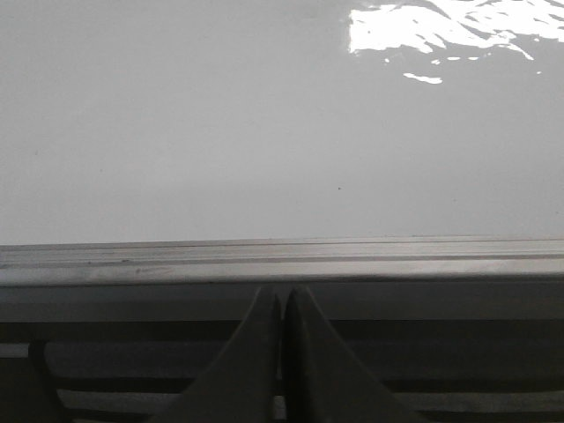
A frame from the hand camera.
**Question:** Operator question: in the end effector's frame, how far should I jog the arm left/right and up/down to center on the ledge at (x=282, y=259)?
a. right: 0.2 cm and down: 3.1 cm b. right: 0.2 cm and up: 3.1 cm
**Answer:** a.

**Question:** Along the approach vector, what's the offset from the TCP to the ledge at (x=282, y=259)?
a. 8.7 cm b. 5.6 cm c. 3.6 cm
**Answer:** a.

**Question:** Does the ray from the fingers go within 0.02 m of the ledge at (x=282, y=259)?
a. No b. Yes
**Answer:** a.

